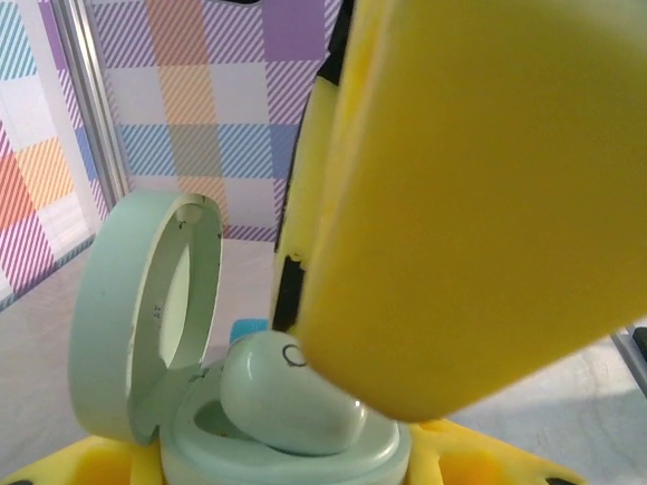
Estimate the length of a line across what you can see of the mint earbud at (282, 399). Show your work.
Physical span ~ 2.0 cm
Opposite edges: (232, 350), (338, 453)
Apparent span = sqrt((338 - 232)**2 + (453 - 350)**2) = 148 px
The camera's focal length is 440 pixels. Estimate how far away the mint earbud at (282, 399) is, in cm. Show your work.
Depth = focal length * physical span / apparent span = 440 * 2.0 / 148 = 5.9 cm
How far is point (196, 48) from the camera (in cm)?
64.6
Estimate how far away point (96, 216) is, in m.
0.77
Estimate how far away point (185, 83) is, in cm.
67.8
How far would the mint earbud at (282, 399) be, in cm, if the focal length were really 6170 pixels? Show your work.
Depth = focal length * physical span / apparent span = 6170 * 2.0 / 148 = 83.4 cm
